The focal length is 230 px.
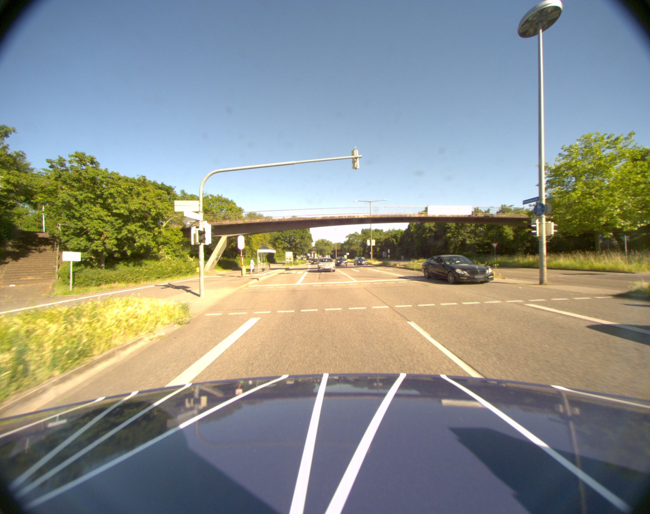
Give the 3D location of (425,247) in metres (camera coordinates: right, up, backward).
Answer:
(24.75, 3.10, -56.81)

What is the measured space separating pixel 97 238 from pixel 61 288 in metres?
3.08

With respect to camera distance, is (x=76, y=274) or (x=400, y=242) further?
(x=400, y=242)

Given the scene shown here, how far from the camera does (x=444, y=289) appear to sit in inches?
415

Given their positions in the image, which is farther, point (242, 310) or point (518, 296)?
point (518, 296)

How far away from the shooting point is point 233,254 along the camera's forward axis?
38.1 m

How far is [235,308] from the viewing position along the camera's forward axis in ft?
26.7

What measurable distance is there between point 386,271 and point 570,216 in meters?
16.6

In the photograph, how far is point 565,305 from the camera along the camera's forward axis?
6788 millimetres

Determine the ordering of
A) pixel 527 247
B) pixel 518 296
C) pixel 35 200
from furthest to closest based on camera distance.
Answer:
pixel 527 247 → pixel 35 200 → pixel 518 296

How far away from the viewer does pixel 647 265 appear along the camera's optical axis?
13878 mm

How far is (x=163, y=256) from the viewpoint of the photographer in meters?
18.7

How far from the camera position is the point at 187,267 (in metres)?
20.6

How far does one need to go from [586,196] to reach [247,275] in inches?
1135

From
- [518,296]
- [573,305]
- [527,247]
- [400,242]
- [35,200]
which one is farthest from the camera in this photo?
[400,242]

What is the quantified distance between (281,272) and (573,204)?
94.9 ft

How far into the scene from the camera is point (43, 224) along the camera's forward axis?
28733 millimetres

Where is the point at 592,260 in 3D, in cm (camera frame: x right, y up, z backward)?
(1870, -6, -1602)

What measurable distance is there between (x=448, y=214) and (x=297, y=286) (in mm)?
20516

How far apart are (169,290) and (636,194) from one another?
3209 cm

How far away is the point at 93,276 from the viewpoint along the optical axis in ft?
40.6

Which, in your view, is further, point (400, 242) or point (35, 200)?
point (400, 242)

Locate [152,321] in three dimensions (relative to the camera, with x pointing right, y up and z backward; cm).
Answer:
(-385, -138, -507)
